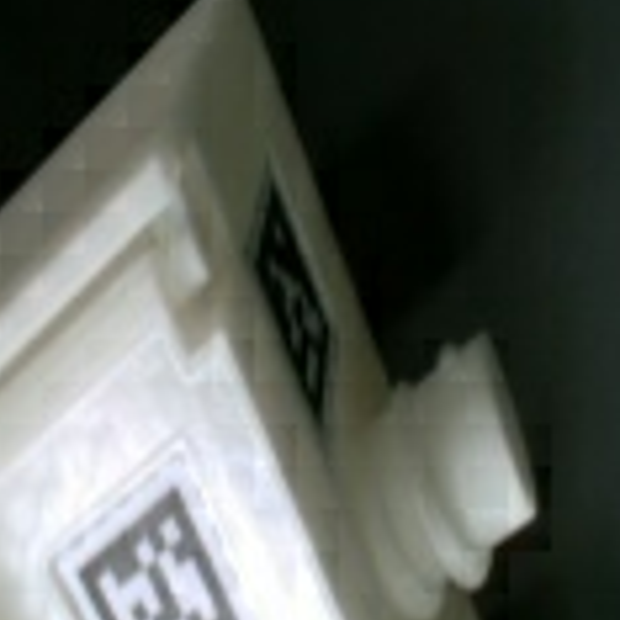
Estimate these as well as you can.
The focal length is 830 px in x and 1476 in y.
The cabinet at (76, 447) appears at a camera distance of 12.6 centimetres.
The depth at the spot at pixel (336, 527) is 13.3 centimetres.
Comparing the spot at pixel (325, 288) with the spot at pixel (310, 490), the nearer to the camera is the spot at pixel (310, 490).
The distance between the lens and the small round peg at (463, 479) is 14.2 centimetres.
